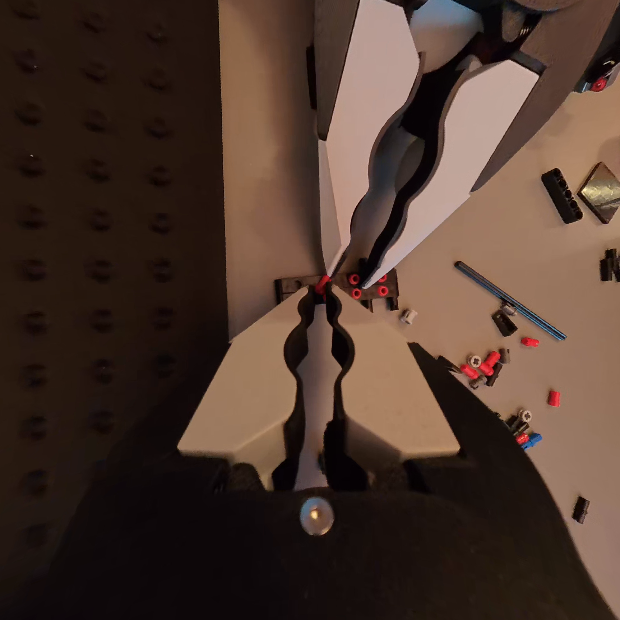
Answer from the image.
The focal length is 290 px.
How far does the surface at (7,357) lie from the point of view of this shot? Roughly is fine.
12 cm
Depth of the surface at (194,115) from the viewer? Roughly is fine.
14 cm
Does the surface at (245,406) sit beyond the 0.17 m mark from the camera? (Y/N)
N
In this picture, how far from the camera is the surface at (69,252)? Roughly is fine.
13 cm
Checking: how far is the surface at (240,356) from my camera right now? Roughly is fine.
9 cm
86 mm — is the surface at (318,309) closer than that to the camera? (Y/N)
N
